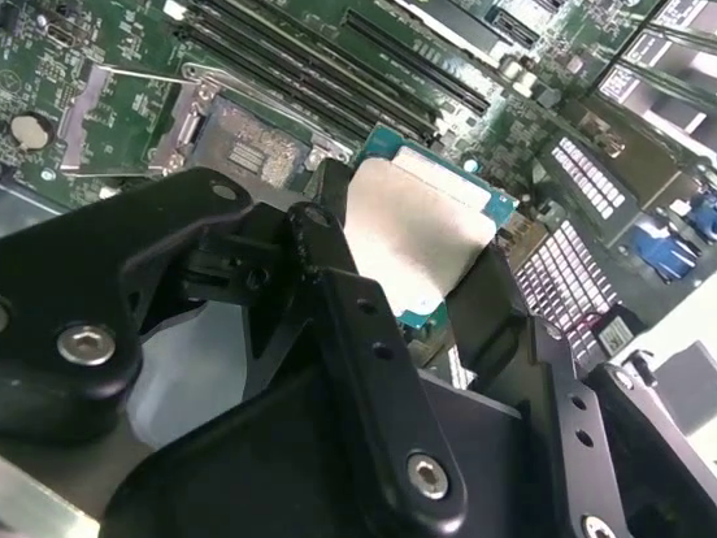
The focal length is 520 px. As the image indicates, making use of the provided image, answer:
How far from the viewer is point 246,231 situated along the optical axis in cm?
10.9

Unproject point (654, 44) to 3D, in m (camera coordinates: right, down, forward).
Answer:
(0.156, -0.118, 0.261)

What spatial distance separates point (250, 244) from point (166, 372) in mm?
204

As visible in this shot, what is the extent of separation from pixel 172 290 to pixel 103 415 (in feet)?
0.135

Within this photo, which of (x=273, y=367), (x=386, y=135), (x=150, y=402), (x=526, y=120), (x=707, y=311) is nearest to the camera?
(x=273, y=367)

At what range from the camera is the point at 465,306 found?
0.144m

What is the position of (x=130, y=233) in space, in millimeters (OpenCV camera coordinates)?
(-36, -6, 82)

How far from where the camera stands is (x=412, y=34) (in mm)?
264

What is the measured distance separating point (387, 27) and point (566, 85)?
4.05 inches

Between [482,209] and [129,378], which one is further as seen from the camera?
[482,209]

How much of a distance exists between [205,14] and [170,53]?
31 millimetres

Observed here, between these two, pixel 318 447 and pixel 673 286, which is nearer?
pixel 318 447

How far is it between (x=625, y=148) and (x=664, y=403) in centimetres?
13.1

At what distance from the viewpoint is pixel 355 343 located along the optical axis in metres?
0.077

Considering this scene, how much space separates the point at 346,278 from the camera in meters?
0.091

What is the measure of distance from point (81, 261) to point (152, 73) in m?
0.245

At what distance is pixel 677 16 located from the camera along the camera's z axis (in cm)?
25.5

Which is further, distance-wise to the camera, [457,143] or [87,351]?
[457,143]

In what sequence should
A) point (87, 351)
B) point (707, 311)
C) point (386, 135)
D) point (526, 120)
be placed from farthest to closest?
point (526, 120), point (707, 311), point (386, 135), point (87, 351)

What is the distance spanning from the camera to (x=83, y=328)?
0.064m

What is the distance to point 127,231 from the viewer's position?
0.082 metres

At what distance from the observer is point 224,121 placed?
0.291m

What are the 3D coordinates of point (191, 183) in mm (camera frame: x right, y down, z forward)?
(-33, -17, 102)
